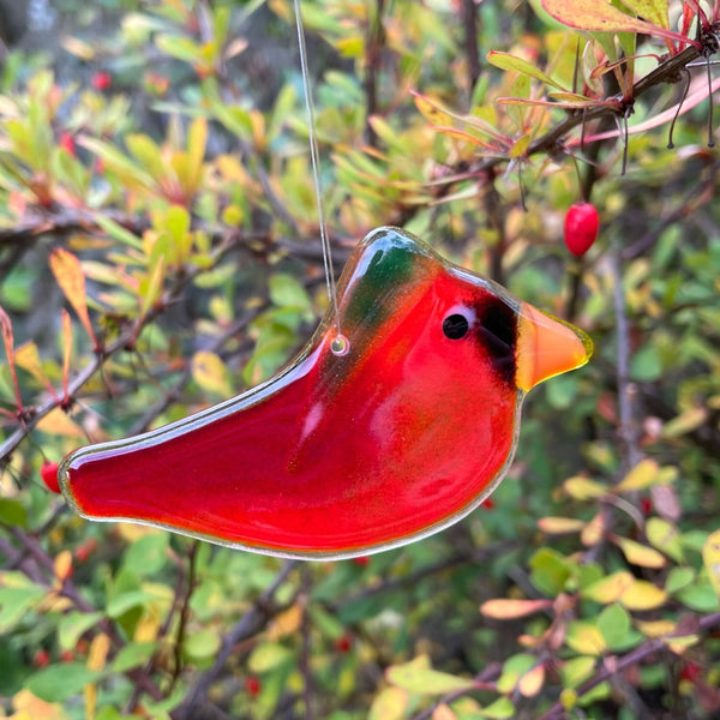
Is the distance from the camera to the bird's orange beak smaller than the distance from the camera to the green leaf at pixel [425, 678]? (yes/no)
yes
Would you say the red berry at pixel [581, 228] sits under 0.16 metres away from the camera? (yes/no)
no
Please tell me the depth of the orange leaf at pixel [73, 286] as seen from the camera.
Maybe 0.221 metres.
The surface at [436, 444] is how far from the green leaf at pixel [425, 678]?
Best guess: 0.073 metres.
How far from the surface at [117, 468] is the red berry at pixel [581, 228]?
roughly 0.108 metres
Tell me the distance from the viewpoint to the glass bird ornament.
I'd say 0.200 metres.
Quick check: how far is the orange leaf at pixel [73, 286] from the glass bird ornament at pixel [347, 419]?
I get 0.069 metres.
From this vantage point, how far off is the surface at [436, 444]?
I'd estimate 0.203 metres.
